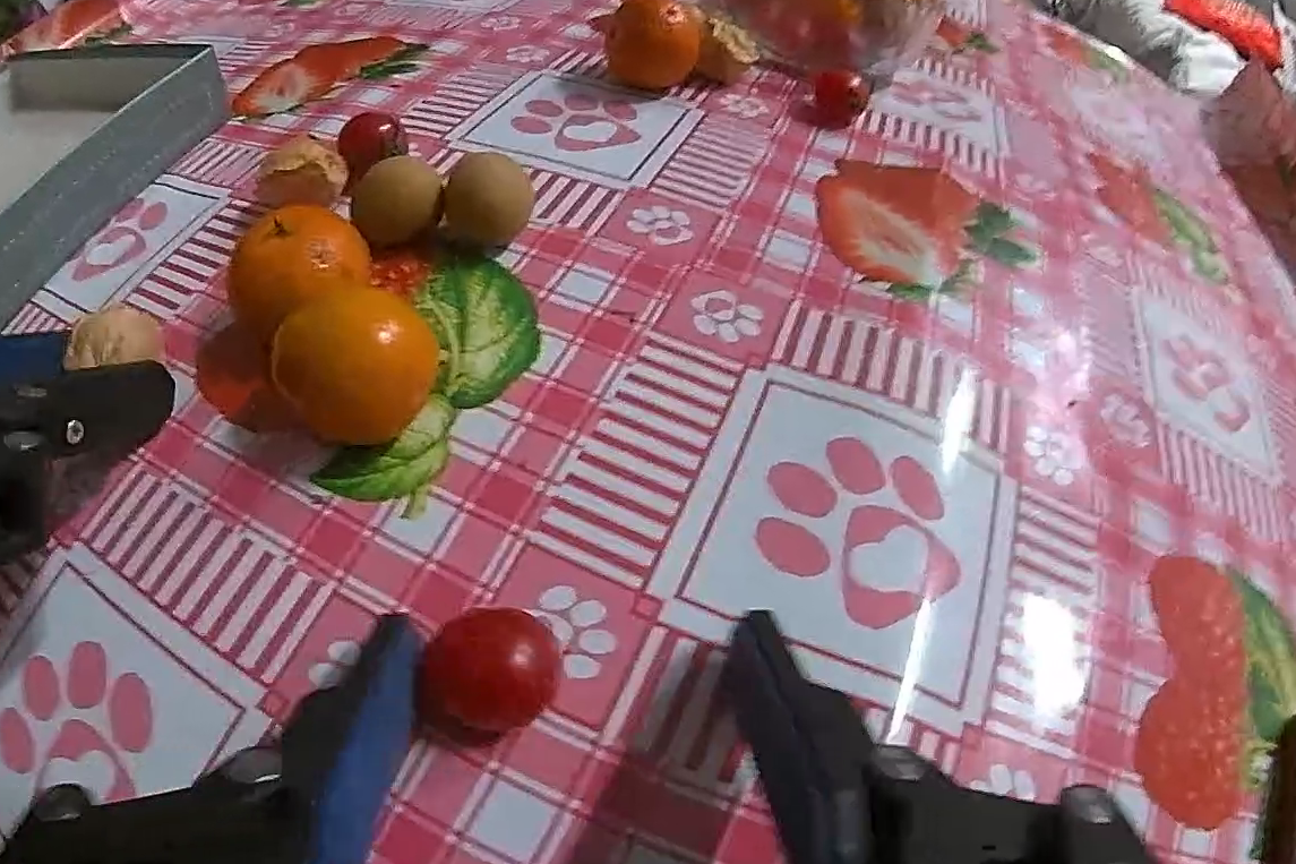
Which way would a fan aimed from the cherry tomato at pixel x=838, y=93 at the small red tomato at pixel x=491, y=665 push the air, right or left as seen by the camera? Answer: left
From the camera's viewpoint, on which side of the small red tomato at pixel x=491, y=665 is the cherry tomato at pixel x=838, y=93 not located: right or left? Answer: left
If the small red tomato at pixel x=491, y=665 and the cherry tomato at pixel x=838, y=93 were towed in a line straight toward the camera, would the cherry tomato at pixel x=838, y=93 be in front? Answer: no
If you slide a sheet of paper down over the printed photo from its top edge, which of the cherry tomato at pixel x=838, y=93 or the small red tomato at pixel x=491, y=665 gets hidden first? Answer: the cherry tomato
